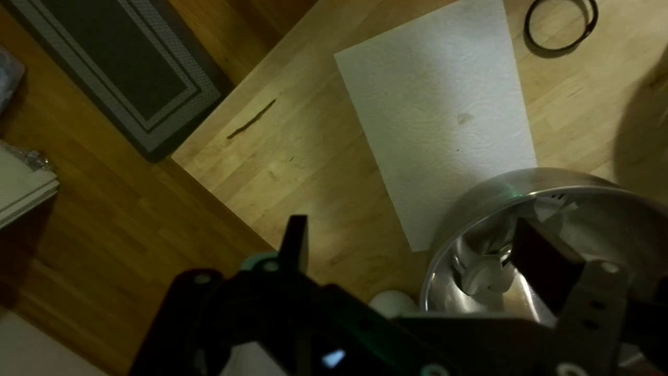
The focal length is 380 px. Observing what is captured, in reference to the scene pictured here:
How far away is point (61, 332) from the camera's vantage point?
205.0cm

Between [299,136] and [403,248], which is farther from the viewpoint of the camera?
[403,248]

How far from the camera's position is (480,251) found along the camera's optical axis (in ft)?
1.57

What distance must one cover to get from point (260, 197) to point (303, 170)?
7.5cm

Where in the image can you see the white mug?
(391, 302)

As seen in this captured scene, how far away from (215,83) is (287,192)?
956 mm

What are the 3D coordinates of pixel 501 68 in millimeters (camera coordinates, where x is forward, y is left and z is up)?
(401, -172, 126)

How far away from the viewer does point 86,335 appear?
6.727 ft

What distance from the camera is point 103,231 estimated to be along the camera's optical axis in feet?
5.60

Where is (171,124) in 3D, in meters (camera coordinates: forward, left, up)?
(1.399, 0.603, 0.237)

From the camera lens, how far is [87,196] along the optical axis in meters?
1.62

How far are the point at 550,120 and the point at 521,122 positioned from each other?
0.099 feet

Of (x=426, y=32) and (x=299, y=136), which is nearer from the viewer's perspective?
(x=426, y=32)

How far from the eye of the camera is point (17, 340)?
1.99 meters

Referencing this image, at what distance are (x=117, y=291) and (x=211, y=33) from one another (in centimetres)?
135.5

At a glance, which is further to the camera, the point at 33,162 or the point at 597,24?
the point at 33,162

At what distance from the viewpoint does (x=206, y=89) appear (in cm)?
132.2

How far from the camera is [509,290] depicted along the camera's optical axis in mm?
493
